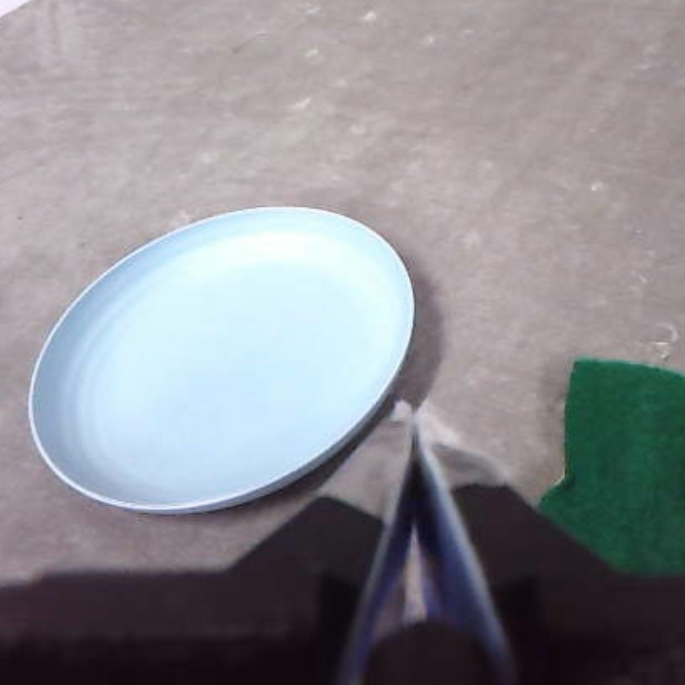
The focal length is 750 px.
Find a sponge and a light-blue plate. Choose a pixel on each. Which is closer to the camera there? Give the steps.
Sponge: at (645, 426), depth ≈ 30.1 cm
Light-blue plate: at (238, 346), depth ≈ 41.3 cm
Depths: 30.1 < 41.3
Closer to the camera: sponge
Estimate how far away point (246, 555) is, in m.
0.086
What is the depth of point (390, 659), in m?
0.075
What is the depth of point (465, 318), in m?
0.408
